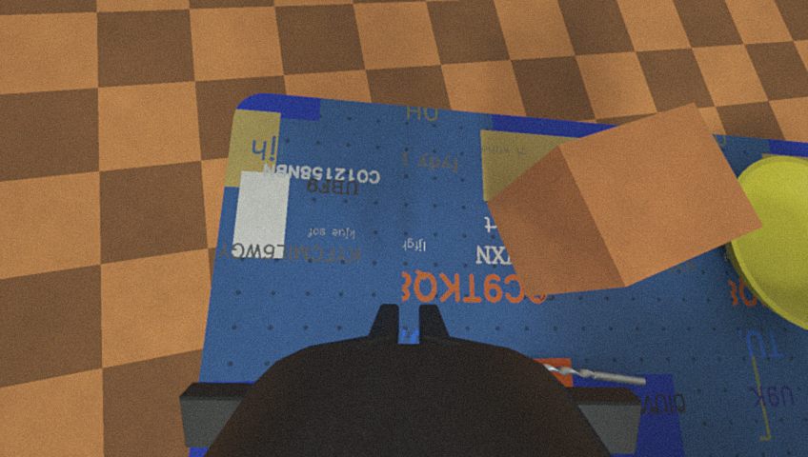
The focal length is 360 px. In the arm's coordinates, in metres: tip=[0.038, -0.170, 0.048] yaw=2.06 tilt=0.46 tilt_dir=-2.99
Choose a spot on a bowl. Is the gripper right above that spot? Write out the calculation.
Bowl: at (778, 237)
Where the gripper would land: (397, 319)
Error right in the picture ~ 0.205 m
Error up in the picture ~ 0.044 m
Picture right, in the arm's axes = (cos(yaw), sin(yaw)) = (cos(2.06), sin(2.06)) = (-0.470, 0.883)
Picture up, in the arm's axes = (-sin(yaw), cos(yaw)) = (-0.883, -0.470)
Move = error right * picture right + error up * picture up = 0.205 * (-0.470, 0.883) + 0.044 * (-0.883, -0.470) = (-0.135, 0.160) m
Goal = tip + move = (0.038, -0.170) + (-0.135, 0.160) = (-0.097, -0.010) m
Distance to move = sqrt((-0.135)**2 + 0.160**2) = 0.209 m
Lined up (within 0.02 m)? 0.209 >= 0.02, so no
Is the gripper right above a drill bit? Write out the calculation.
Drill bit: at (599, 375)
Where the gripper would land: (397, 319)
Error right in the picture ~ 0.091 m
Error up in the picture ~ -0.023 m
Picture right, in the arm's axes = (cos(yaw), sin(yaw)) = (cos(2.06), sin(2.06)) = (-0.470, 0.883)
Picture up, in the arm's axes = (-sin(yaw), cos(yaw)) = (-0.883, -0.470)
Move = error right * picture right + error up * picture up = 0.091 * (-0.470, 0.883) + (-0.023) * (-0.883, -0.470) = (-0.022, 0.091) m
Goal = tip + move = (0.038, -0.170) + (-0.022, 0.091) = (0.016, -0.079) m
Distance to move = sqrt((-0.022)**2 + 0.091**2) = 0.094 m
Lined up (within 0.02 m)? 0.094 >= 0.02, so no
